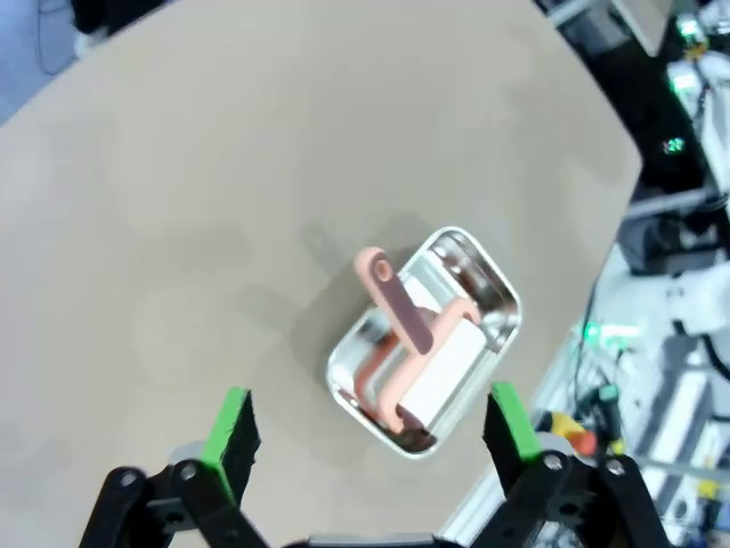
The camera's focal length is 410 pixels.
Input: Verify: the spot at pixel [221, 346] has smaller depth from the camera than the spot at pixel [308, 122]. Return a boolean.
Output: true
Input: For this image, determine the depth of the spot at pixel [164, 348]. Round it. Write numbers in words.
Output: thirty centimetres
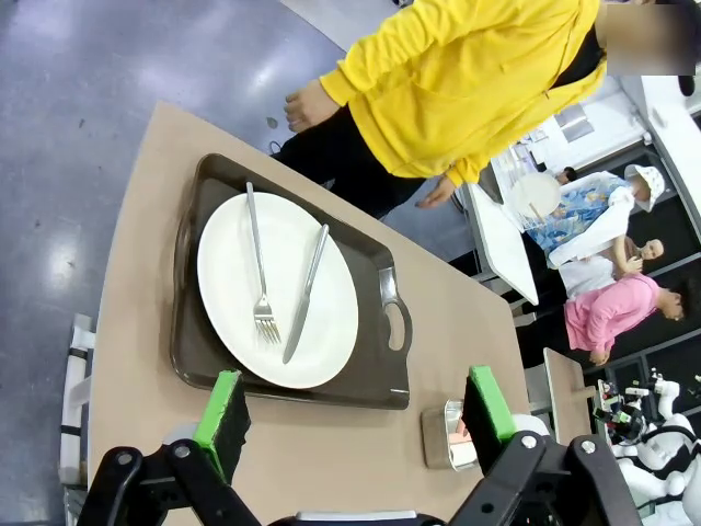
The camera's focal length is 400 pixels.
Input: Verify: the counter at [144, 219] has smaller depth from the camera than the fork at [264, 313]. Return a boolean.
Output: true
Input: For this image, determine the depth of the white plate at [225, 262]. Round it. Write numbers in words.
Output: forty-four centimetres
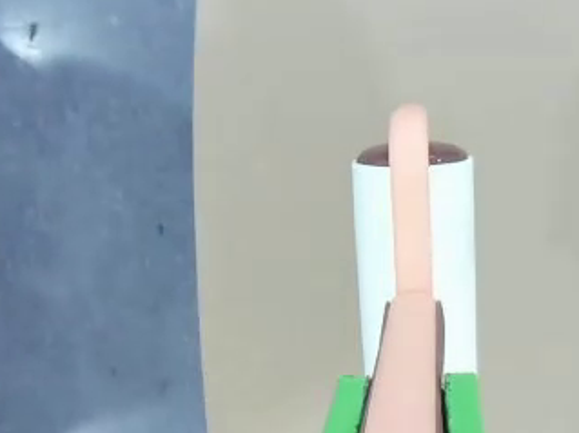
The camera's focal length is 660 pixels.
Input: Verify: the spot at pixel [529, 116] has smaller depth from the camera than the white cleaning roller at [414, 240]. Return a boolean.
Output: false
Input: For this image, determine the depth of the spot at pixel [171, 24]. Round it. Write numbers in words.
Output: one hundred twenty-five centimetres
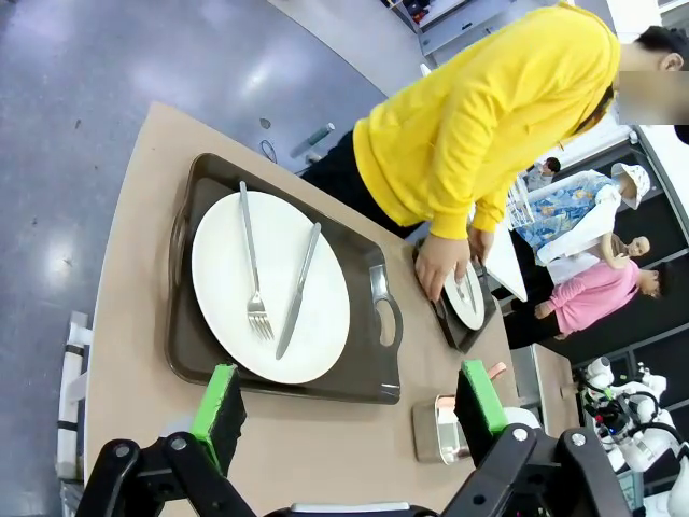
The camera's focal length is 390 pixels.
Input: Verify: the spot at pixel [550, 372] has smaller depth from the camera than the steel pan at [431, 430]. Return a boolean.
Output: false
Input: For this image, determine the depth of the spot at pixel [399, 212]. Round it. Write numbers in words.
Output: eighty-five centimetres
